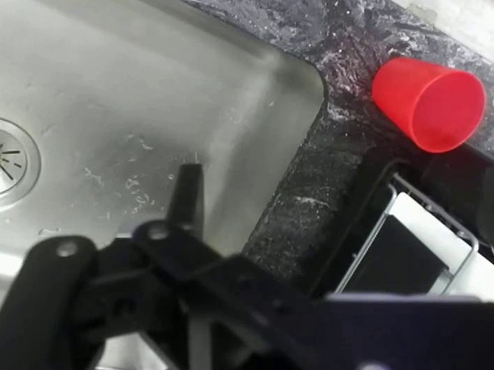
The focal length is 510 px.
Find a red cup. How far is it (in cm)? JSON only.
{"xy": [429, 95], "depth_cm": 48.2}
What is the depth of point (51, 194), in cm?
62.3
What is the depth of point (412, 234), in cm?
46.3
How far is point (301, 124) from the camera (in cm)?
55.6
